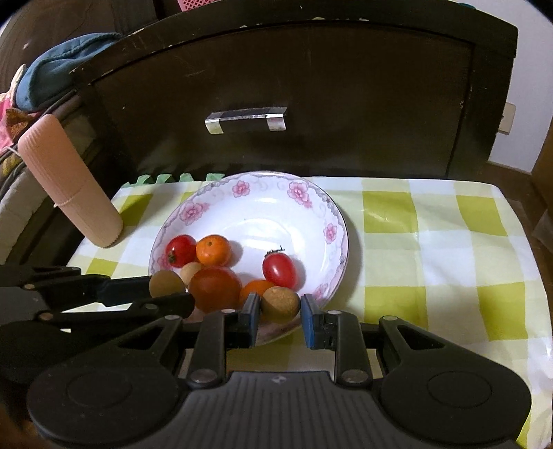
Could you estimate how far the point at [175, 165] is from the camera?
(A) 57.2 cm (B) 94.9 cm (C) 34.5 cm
(C) 34.5 cm
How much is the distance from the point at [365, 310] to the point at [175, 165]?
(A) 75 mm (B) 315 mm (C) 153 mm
(B) 315 mm
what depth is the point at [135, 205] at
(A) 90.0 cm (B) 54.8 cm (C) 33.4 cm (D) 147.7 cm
(C) 33.4 cm
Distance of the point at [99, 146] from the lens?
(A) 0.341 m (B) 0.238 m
(A) 0.341 m
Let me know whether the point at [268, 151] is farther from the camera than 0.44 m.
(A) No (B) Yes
(A) No
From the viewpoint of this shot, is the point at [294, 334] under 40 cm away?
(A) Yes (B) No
(A) Yes
